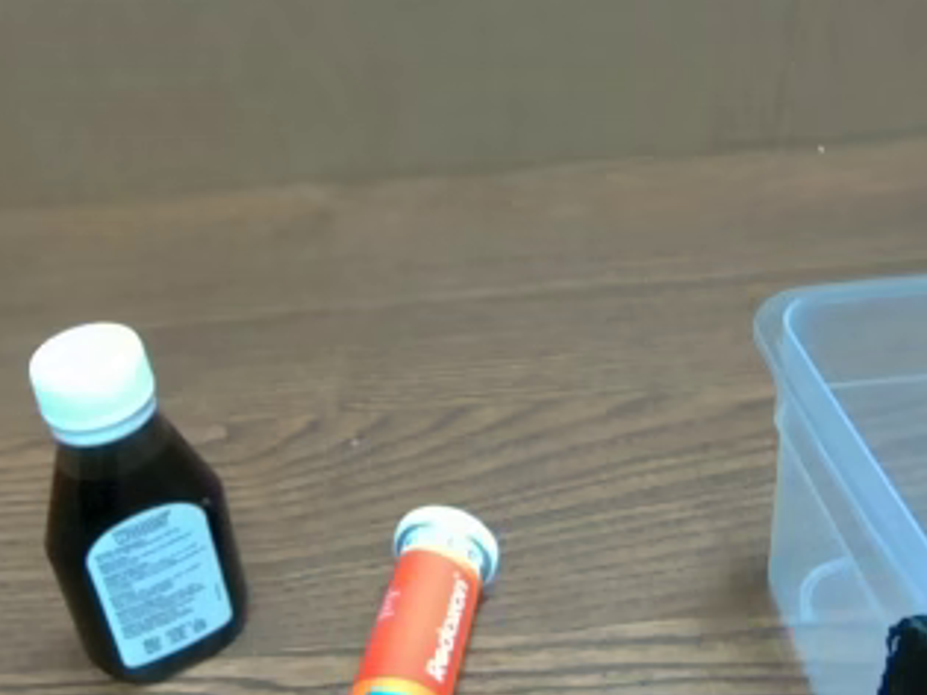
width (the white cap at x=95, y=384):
0.029m.
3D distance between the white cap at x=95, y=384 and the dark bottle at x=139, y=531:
0.045m.
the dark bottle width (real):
0.047m.
